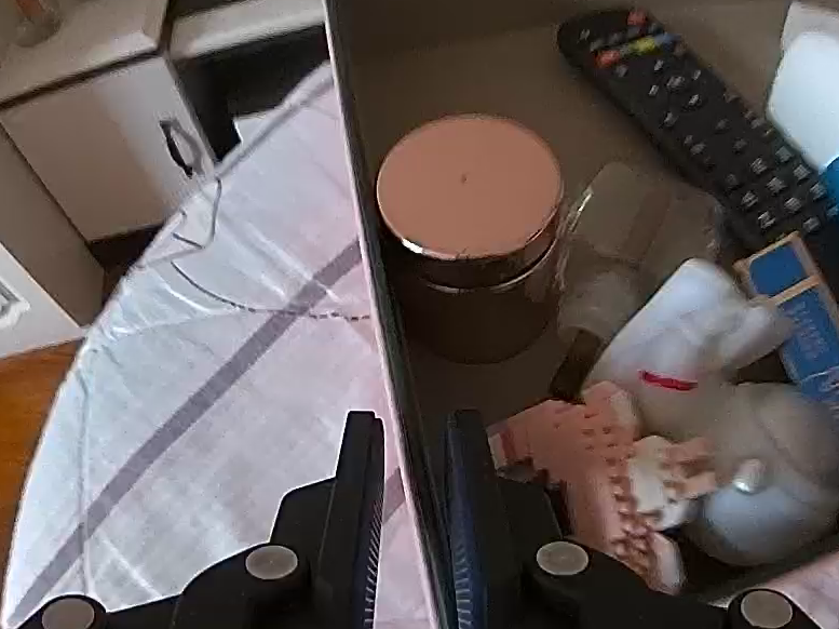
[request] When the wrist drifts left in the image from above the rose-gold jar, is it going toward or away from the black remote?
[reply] away from
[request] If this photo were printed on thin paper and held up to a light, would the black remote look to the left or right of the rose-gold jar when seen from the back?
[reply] left
